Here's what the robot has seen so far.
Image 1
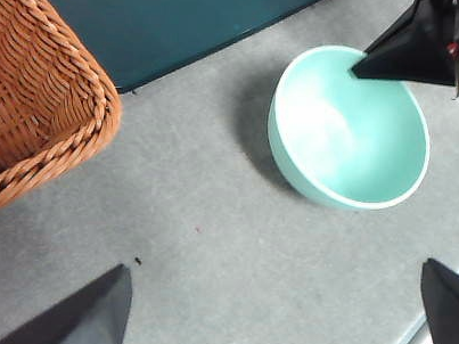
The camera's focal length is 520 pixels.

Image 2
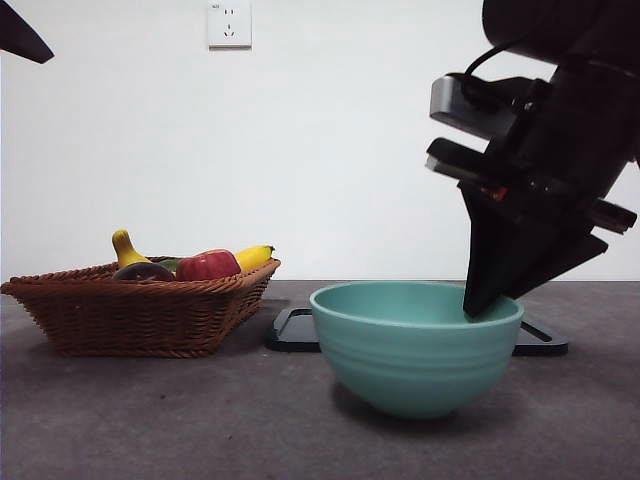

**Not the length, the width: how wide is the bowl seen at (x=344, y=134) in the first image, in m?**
0.120

